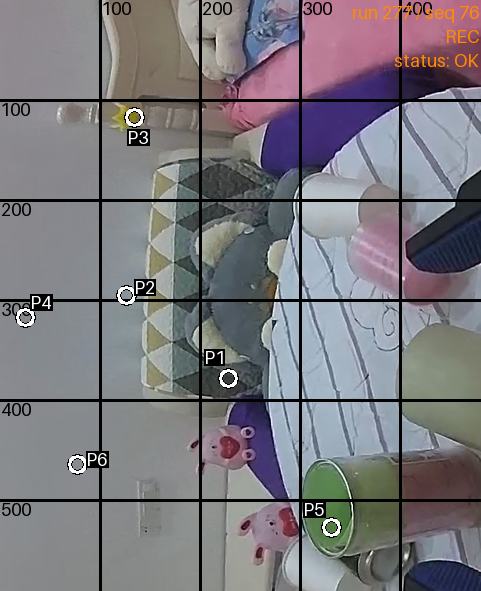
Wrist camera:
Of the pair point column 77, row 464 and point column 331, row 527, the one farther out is point column 77, row 464.
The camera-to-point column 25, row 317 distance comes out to 4 feet.
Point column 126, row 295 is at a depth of 4 feet.
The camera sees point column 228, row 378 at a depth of 4 feet.
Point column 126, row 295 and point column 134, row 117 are 2 feet apart.
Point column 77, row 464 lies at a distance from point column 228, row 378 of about 2 feet.
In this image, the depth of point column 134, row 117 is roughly 4 feet.
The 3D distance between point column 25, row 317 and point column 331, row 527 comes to 4 feet.
